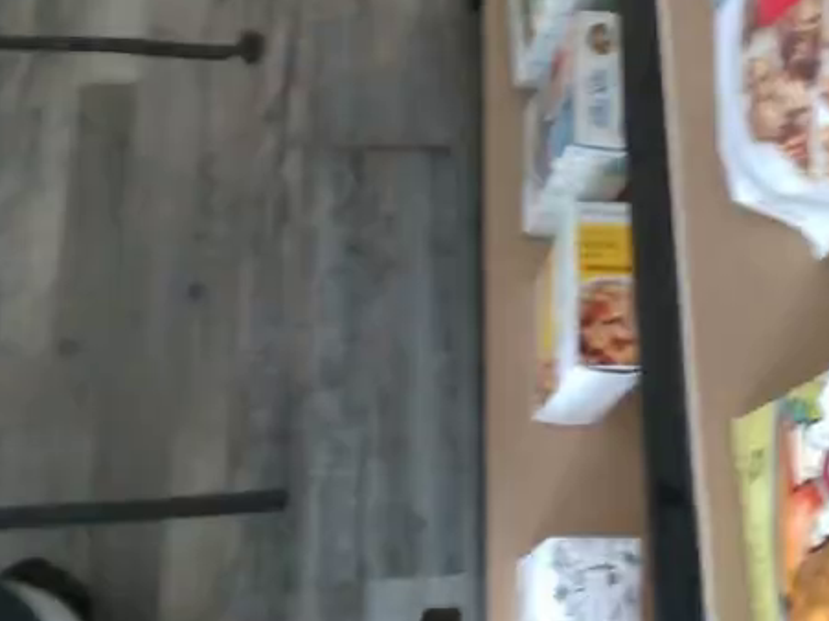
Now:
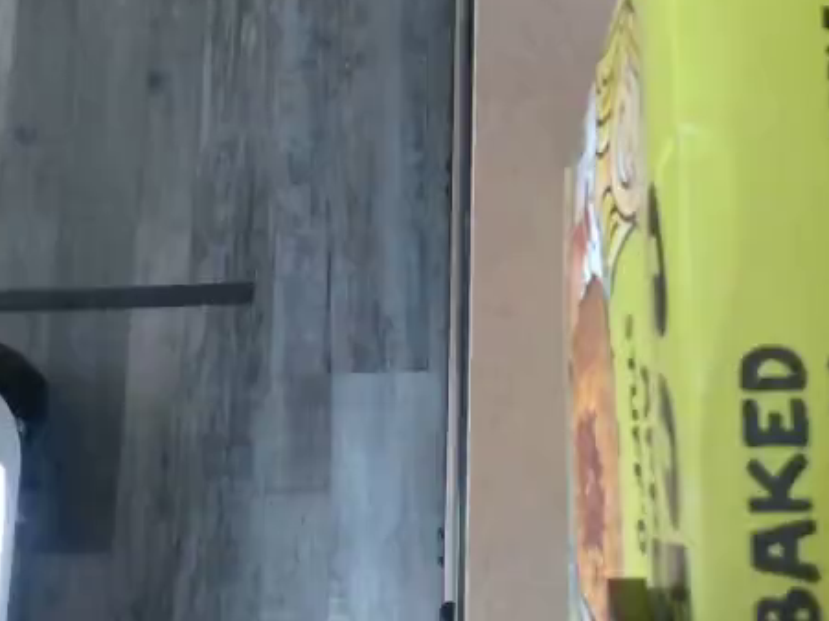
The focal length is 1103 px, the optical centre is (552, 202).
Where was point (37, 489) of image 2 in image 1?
out of view
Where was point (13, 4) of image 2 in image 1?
[60, 219]
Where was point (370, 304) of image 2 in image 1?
[403, 506]
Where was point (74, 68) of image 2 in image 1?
[117, 280]
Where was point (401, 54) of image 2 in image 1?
[429, 261]
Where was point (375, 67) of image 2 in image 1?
[405, 273]
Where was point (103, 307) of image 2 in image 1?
[141, 517]
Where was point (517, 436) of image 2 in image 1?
out of view
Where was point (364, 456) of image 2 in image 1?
out of view
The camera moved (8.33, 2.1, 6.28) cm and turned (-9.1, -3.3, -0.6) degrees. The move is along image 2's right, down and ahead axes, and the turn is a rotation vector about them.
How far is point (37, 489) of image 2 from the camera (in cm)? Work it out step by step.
Same point in image 1: out of view, so can't triangulate
Depth ≈ 91.6 cm
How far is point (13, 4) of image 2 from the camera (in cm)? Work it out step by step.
Same point in image 1: (60, 219)
Lens distortion: small
With the camera's turn undone = (60, 219) rotated by (9.1, 3.3, 0.6) degrees = (131, 40)
Disparity in x = 131 - 13 = 118 px
Pixels from centre = 131 - 552 = -421 px
Depth = (focal length × move right - pixels from centre × move ahead) / disparity = (1103 × 8.33 - (-421) × 6.28) / 118 = (9187.99 - (-2643.88)) / 118 = 11831.87 / 118 = 100.3 cm
